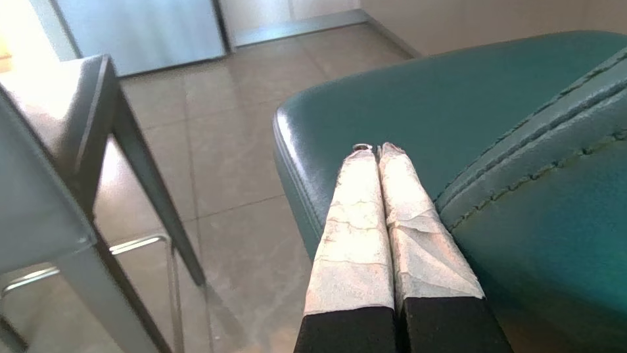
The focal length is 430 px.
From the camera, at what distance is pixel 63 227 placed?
1.306 feet

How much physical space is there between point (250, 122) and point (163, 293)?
2.617 ft

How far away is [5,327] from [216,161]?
28.89 inches

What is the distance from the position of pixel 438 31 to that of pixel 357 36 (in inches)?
40.17

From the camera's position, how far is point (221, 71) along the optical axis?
6.764ft

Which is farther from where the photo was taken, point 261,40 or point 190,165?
point 261,40

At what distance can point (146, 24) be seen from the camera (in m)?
1.986

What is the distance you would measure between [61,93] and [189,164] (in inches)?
36.47

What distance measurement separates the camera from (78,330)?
3.261 ft

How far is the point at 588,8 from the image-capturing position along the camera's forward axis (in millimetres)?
771

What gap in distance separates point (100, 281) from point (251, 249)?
706mm

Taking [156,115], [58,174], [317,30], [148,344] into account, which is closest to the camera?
[58,174]

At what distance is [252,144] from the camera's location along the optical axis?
1540 mm

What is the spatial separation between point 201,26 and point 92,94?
167.6cm

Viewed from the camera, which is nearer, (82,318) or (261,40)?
(82,318)

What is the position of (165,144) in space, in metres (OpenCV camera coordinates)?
(-0.539, -0.118, 1.609)

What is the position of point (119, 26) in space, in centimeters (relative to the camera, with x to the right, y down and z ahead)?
(-85.1, -66.2, 194.9)

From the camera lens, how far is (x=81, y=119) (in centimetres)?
50.7

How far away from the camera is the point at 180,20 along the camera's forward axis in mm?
2041

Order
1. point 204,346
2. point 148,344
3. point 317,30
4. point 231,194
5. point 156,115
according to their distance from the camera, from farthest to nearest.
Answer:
point 317,30 > point 156,115 > point 231,194 > point 204,346 > point 148,344

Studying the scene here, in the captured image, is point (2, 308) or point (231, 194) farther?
point (231, 194)

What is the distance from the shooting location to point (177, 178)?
142.9cm

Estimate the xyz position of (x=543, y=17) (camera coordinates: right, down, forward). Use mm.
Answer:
(490, -340, 874)
